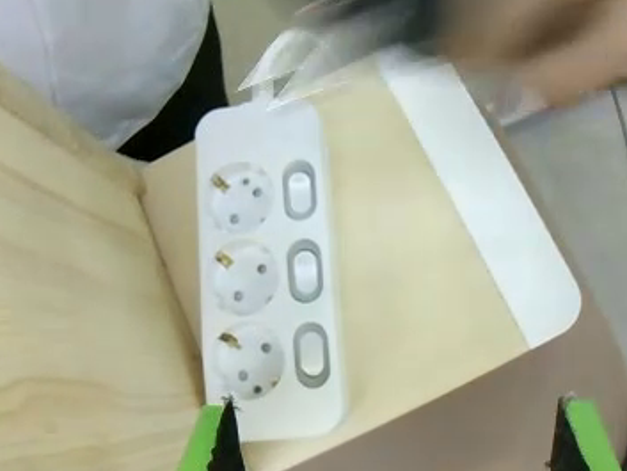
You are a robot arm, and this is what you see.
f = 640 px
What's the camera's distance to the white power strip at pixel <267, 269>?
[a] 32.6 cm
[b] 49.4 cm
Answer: a
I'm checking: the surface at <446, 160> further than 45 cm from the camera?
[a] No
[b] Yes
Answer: a
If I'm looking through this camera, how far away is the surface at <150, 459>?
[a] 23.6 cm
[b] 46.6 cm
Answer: a
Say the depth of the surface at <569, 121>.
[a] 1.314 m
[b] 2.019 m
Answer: a
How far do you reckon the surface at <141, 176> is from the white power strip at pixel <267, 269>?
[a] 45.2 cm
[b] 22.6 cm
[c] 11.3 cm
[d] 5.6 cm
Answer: c
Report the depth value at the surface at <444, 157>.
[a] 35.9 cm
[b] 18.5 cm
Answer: a
